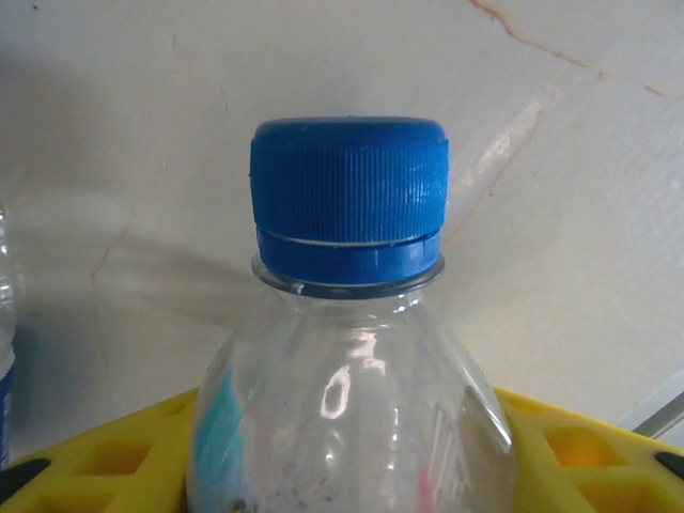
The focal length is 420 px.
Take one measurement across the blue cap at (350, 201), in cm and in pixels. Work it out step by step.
Real size ≈ 3.4 cm
Edges: (252, 201), (447, 201)
Size in the image = 447 − 252 = 195 px
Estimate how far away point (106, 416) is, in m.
0.109
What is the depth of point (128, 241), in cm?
9.4
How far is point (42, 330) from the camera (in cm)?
9.9
